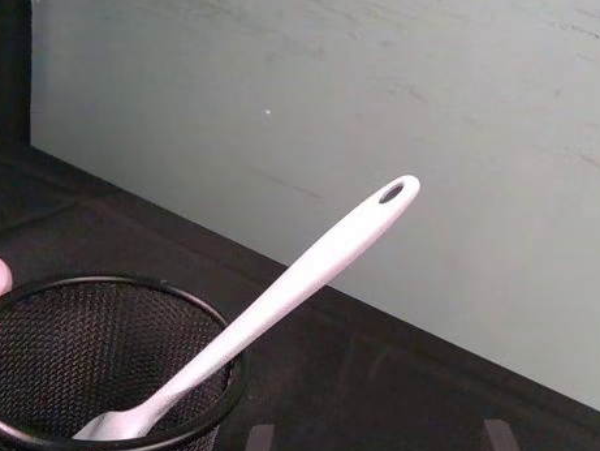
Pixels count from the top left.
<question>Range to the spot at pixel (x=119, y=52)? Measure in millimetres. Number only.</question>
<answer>813</answer>
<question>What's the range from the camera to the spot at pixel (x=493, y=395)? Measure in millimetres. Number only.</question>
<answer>371</answer>
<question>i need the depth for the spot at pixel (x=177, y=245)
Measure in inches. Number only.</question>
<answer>17.7</answer>
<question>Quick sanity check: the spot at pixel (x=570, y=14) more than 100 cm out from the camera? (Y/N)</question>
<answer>N.</answer>
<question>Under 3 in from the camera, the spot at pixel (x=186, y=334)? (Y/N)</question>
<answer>N.</answer>
